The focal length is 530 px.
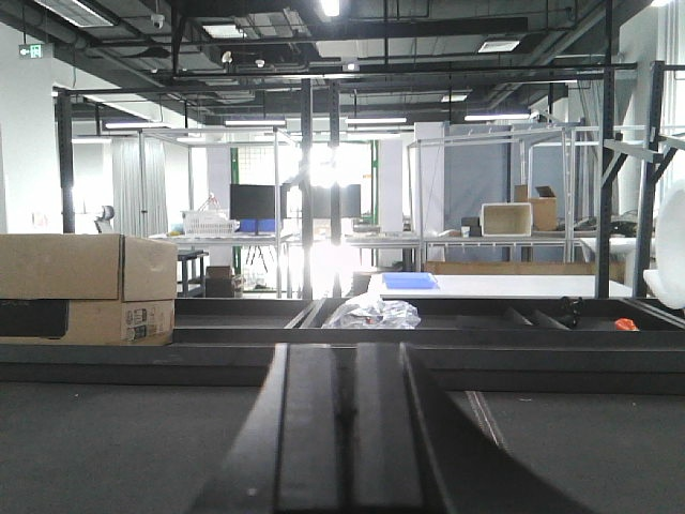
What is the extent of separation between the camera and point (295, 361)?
10.0 centimetres

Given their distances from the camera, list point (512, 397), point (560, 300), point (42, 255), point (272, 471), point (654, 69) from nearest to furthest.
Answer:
point (272, 471), point (512, 397), point (42, 255), point (654, 69), point (560, 300)

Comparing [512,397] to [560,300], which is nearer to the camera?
[512,397]

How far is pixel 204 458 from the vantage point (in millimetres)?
732

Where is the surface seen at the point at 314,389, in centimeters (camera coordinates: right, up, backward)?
(-0.4, -2.6, -9.2)

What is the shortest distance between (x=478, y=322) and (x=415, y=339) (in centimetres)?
75.7

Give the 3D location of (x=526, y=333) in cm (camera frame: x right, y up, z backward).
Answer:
(42.2, -21.0, -119.7)

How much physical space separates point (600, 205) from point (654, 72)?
0.478m

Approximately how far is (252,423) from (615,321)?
6.212ft

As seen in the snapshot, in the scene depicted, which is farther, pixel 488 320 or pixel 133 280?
pixel 488 320

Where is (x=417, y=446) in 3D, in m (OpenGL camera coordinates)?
(0.012, -0.031, -0.080)

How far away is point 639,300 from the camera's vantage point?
1.893 m

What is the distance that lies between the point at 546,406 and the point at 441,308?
1105mm

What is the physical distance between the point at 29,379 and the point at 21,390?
0.138 feet

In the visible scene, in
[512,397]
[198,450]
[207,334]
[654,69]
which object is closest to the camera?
[198,450]

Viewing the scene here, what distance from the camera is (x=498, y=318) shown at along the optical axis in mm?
1903

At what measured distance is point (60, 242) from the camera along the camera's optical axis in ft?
3.464

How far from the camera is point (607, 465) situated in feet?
2.272

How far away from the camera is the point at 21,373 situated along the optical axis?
1.051 meters

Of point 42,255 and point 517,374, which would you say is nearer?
point 517,374

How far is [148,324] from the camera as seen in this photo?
3.840 feet

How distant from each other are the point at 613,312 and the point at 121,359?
1604 millimetres

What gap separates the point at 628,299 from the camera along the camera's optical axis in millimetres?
1916
